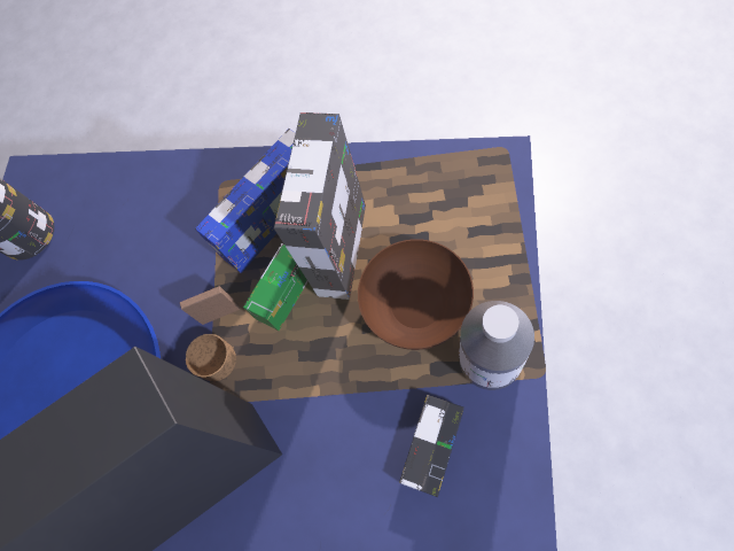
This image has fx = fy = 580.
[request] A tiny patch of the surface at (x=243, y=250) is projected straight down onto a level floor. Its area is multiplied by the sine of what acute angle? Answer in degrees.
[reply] 0°.
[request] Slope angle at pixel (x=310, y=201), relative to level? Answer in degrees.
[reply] 0°.
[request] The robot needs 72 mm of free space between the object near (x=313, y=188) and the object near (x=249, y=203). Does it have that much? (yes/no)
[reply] No.
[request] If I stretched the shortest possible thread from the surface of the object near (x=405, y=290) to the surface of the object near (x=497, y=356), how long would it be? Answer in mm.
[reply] 6 mm.
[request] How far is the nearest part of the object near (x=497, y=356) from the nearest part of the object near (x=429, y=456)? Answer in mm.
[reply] 29 mm.
